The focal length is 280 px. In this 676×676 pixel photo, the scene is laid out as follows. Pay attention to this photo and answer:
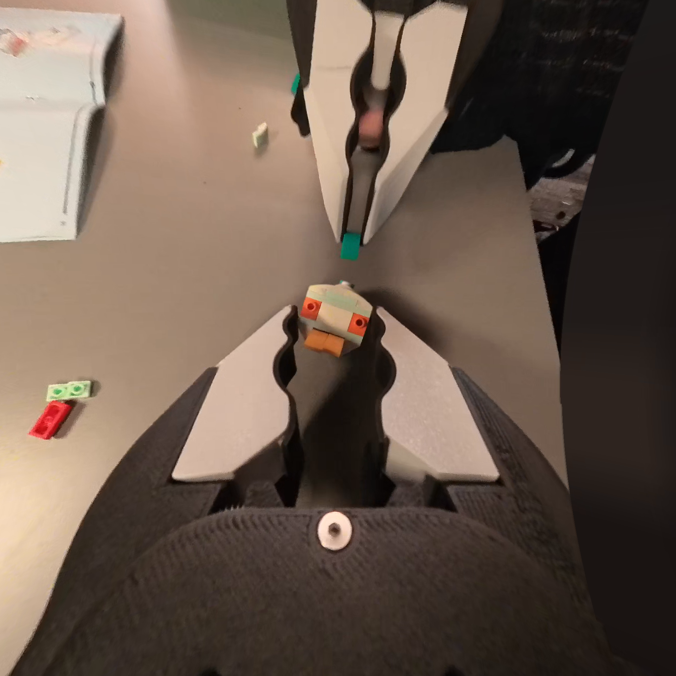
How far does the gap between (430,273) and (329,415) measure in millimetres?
115

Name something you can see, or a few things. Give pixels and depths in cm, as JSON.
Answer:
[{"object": "small lego sub-assembly", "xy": [335, 321], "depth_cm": 13.4}, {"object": "desk", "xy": [183, 219], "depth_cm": 18.5}]

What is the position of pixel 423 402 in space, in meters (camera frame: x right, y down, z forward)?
(0.024, 0.018, 0.081)

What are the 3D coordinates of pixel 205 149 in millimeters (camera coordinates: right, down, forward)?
(-97, -139, 209)

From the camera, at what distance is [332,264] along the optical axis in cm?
18.4

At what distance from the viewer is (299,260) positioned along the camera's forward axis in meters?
0.18

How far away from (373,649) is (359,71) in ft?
0.60

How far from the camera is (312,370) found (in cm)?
15.7

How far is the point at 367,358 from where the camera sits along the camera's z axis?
0.533ft

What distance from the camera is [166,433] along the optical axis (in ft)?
0.23

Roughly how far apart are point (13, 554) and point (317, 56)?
0.24m

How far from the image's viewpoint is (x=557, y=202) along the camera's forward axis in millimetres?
1227

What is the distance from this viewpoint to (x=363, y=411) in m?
0.15

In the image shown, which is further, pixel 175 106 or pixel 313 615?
pixel 175 106

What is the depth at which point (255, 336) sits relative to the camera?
10.9 centimetres

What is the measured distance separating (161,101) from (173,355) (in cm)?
21.3

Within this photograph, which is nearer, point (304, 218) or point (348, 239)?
point (348, 239)
